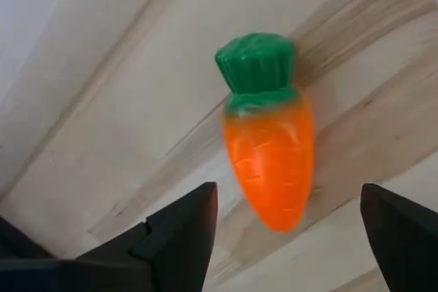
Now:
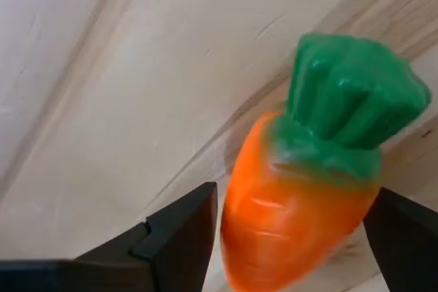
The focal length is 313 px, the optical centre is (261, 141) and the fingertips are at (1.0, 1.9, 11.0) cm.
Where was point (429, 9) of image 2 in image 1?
[367, 21]
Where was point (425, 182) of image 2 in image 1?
[368, 139]
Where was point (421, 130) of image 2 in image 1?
[363, 101]
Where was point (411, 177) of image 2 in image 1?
[358, 136]
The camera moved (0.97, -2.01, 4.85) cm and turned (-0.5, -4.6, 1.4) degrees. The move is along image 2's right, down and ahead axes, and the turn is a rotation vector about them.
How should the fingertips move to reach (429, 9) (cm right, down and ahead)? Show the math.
In image 1: (367, 21)
Lens distortion: small
Corrected for the turn = (367, 21) rotated by (0.5, 4.6, -1.4) degrees = (393, 11)
Disparity in x = 393 − 429 = -36 px
Pixels from centre = 393 − 261 = 132 px
Depth = (focal length × move right − pixels from centre × move ahead) ÷ disparity = (313 × 0.97 − 132 × 4.85) ÷ (-36) = (303.61 − 640.2) ÷ (-36) = -336.59 ÷ (-36) = 9.3 cm
Right of the camera = (x − centre x) × depth ÷ focal length = (429 − 261) × 9.3 ÷ 313 = 5.0 cm
Down from the camera = (y − centre y) × depth ÷ focal length = (9 − 141) × 9.3 ÷ 313 = -3.9 cm
From the fingertips = (right, down, depth) − fingertips = (5.0, -3.9, 9.3) − (1.0, 1.9, 11.0) = (4.0, -5.8, -1.7) cm
If I closed now, would that point be between the fingertips? no
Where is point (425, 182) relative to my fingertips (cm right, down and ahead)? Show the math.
In image 1: (368, 139)
Lens distortion: small
Corrected for the turn = (368, 139) rotated by (0.5, 4.6, -1.4) degrees = (397, 133)
Disparity in y = 133 − 182 = -49 px
Pixels from centre = 133 − 141 = -8 px
Depth = (focal length × move down − pixels from centre × move ahead) ÷ disparity = (313 × (-2.01) − (-8) × 4.85) ÷ (-49) = (-629.13 − (-38.8)) ÷ (-49) = -590.33 ÷ (-49) = 12.0 cm
Right of the camera = (x − centre x) × depth ÷ focal length = (425 − 261) × 12.0 ÷ 313 = 6.3 cm
Down from the camera = (y − centre y) × depth ÷ focal length = (182 − 141) × 12.0 ÷ 313 = 1.6 cm
From the fingertips = (right, down, depth) − fingertips = (6.3, 1.6, 12.0) − (1.0, 1.9, 11.0) = (5.3, -0.3, 1.0) cm
If I closed now, would that point be between the fingertips? no
